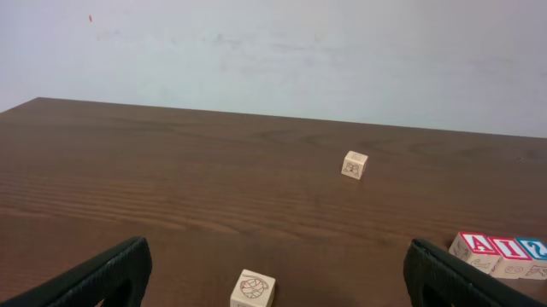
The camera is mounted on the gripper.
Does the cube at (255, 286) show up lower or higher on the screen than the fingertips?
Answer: In the picture, the cube at (255, 286) appears lower than the fingertips.
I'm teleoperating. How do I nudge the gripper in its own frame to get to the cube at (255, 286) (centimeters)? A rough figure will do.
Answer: Looks like 2 centimetres left, 13 centimetres down and 9 centimetres forward.
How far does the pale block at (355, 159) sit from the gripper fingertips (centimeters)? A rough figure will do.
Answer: Estimated at 35 centimetres.
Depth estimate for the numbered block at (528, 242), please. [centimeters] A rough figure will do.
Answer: I'd estimate 30 centimetres.
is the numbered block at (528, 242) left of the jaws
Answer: No
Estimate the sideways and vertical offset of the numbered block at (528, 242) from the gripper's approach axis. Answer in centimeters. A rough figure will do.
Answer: Aligning the claw with the numbered block at (528, 242) in the gripper frame takes 27 centimetres right and 15 centimetres down.
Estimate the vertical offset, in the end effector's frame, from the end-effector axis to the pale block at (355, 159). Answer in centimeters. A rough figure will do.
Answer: The gripper's vertical error to the pale block at (355, 159), expressed in its own frame, is 12 centimetres down.
